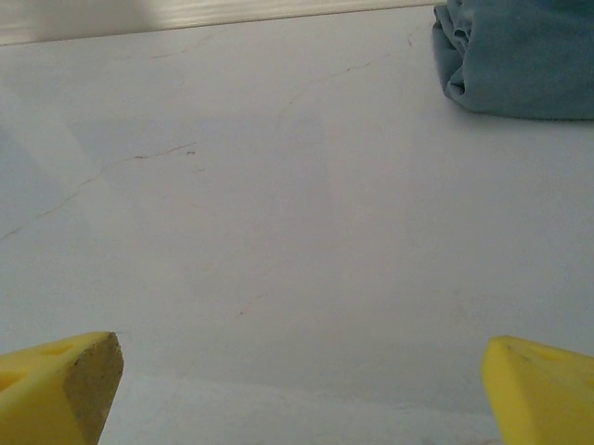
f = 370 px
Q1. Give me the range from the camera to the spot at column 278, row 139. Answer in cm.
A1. 26.3 cm.

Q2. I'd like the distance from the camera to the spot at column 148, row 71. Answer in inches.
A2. 14.4 in.

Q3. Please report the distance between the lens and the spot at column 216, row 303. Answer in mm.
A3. 184 mm.

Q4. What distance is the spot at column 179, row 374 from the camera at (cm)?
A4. 16.4 cm.

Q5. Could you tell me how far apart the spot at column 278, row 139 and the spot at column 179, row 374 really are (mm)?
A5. 167 mm.

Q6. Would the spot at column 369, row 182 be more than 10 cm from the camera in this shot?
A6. Yes.

